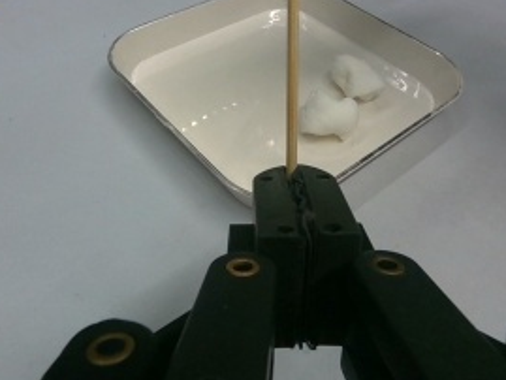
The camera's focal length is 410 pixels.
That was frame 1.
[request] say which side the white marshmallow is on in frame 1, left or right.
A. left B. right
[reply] B
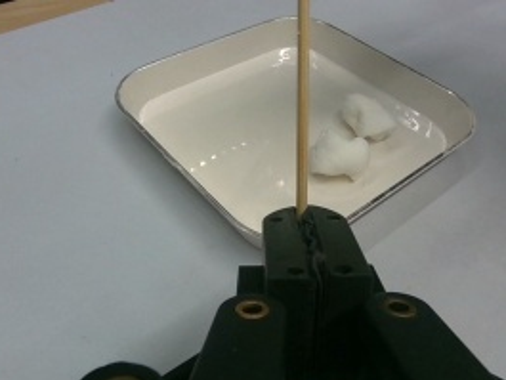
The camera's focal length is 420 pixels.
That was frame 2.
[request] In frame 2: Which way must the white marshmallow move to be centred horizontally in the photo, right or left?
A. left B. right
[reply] A
